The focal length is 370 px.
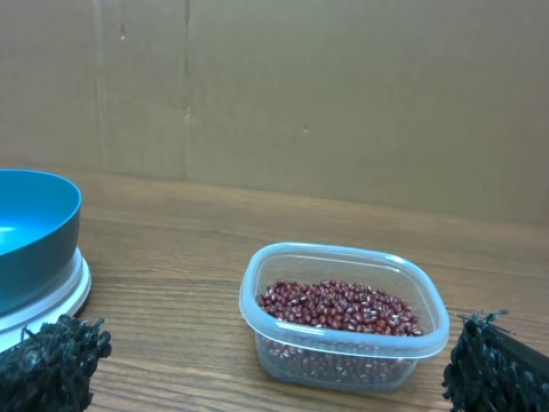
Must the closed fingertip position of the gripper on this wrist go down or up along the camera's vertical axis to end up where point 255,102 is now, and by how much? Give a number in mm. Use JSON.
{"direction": "up", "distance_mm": 193}

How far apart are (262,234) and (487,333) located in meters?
0.421

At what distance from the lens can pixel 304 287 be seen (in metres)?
0.335

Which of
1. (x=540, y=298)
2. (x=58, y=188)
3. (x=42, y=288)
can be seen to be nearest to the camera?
(x=42, y=288)

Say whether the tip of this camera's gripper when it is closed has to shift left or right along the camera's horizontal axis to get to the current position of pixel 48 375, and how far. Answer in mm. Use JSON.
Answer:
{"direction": "left", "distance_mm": 47}

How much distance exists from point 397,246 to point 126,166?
1.493 ft

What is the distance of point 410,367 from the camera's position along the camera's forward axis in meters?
0.266

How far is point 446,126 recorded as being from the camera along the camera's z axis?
56.1 cm

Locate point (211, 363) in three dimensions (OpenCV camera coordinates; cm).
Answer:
(-5.2, 12.8, 30.4)

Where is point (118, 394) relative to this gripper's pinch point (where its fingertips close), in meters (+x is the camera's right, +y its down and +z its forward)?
(-0.115, 0.103, 0.177)

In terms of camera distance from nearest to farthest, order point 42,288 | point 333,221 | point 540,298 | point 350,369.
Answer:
point 350,369, point 42,288, point 540,298, point 333,221

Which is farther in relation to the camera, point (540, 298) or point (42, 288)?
point (540, 298)

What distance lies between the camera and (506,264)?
485 mm

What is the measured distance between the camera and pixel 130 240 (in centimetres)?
45.6

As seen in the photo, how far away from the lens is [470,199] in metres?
0.607

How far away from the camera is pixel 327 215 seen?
569 millimetres

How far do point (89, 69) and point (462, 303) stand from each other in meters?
0.607

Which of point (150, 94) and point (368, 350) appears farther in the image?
point (150, 94)

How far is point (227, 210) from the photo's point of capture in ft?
1.814

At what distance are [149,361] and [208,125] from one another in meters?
0.386

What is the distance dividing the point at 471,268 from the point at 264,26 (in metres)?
0.431

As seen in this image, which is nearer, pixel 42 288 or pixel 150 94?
pixel 42 288

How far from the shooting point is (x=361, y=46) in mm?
524

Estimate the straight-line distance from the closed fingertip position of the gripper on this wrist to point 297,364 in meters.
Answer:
0.193

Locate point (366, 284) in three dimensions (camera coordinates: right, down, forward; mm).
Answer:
(86, 73, 345)

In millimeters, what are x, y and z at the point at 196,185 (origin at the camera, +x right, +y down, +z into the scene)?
(-130, -34, 621)

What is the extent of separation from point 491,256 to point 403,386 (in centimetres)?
28.9
